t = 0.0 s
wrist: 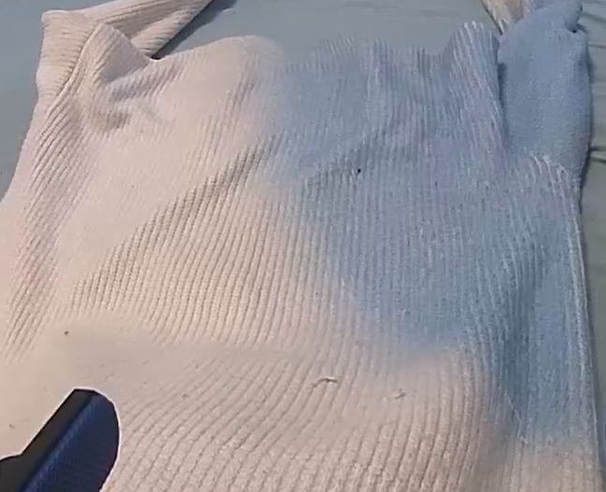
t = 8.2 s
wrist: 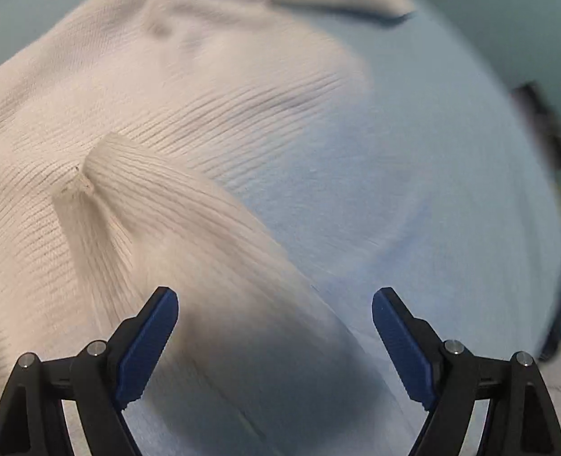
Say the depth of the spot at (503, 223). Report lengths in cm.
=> 24.8 centimeters.
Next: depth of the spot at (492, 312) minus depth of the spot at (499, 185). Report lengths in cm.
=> -3.4 centimeters.
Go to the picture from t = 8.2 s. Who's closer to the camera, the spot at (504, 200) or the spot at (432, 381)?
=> The spot at (432, 381).
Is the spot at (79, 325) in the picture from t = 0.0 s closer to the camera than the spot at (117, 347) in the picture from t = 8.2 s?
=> Nope.
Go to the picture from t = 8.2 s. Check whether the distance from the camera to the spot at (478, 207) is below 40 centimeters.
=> Yep.
